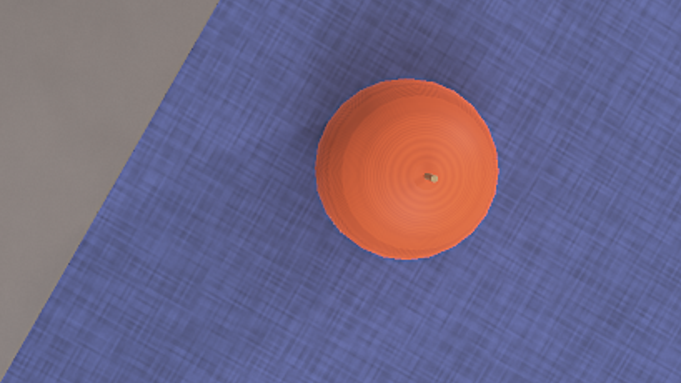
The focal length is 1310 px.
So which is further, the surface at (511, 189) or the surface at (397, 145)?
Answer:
Farther: the surface at (511, 189)
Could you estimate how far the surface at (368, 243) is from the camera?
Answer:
I'd say 487 millimeters.
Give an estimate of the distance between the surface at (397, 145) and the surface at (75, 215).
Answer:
133 millimeters
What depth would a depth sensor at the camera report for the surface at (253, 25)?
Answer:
I'd say 516 millimeters.
